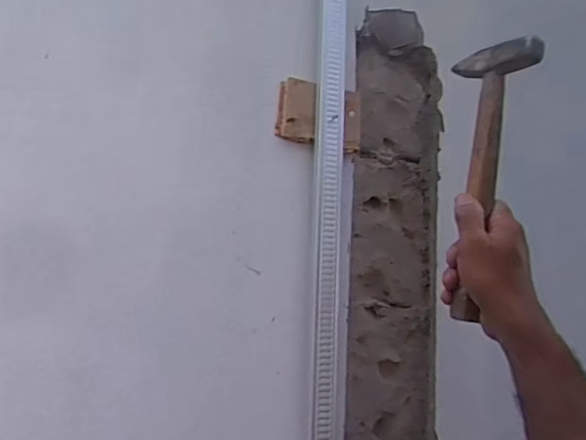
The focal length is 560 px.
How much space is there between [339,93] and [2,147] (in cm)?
36.2

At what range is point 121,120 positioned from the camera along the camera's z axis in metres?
0.588

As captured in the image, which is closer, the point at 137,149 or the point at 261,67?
the point at 137,149

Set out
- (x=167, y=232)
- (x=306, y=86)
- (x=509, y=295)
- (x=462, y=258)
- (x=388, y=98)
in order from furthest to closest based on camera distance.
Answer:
(x=388, y=98)
(x=306, y=86)
(x=167, y=232)
(x=462, y=258)
(x=509, y=295)

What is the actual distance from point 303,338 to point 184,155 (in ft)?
0.767

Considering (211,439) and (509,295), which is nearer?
(509,295)

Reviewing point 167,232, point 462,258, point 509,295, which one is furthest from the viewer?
point 167,232

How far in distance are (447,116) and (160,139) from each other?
362 mm

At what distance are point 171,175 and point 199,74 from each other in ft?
0.397

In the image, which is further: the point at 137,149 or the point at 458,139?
the point at 458,139

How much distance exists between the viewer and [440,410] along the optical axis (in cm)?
63.6

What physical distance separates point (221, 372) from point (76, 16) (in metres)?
0.403

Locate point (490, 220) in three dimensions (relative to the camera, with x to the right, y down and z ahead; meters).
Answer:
(0.185, 0.000, 0.525)

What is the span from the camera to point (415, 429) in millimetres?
656

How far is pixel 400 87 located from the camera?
752 millimetres

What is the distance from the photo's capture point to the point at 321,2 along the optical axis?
678mm

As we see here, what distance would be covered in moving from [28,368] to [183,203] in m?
0.216

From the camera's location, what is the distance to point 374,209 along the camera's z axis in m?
0.731

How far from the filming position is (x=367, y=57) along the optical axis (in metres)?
0.748

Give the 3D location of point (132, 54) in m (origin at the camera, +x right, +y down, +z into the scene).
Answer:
(-0.173, -0.179, 0.604)

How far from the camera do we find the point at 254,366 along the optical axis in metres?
0.578

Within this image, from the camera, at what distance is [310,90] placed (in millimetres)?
650

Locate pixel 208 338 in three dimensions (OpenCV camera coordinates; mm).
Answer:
(-88, 123, 581)
